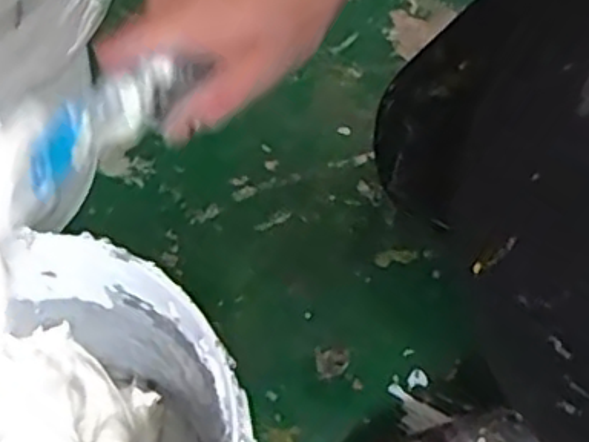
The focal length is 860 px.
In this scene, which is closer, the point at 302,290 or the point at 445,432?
the point at 445,432

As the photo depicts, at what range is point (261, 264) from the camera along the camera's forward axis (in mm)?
688

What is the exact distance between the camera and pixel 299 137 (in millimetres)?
754

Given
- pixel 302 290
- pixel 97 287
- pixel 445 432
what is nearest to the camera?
pixel 97 287

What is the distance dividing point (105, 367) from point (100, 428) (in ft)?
0.183

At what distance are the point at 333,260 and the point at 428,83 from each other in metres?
0.171

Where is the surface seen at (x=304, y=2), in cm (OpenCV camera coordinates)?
(0.4, -10.5, 41.1)

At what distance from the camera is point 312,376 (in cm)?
63.3

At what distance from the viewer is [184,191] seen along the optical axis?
71.4 cm

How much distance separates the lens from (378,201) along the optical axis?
72.3 centimetres

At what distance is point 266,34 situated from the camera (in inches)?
16.02

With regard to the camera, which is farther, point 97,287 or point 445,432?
point 445,432

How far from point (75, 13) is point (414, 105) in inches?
9.38

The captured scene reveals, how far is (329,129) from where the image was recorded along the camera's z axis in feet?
2.493

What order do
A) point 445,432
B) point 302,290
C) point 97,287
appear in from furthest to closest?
point 302,290 > point 445,432 > point 97,287

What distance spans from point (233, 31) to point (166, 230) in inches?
12.65

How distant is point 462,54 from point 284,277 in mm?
223

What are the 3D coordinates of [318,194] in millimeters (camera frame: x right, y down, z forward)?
(19, -23, 727)

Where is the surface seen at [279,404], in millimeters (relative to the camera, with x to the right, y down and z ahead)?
(-11, 130, 617)

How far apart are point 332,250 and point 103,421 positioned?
24.5 centimetres

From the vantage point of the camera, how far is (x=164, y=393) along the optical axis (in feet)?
1.847

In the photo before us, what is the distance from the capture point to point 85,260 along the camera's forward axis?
468mm
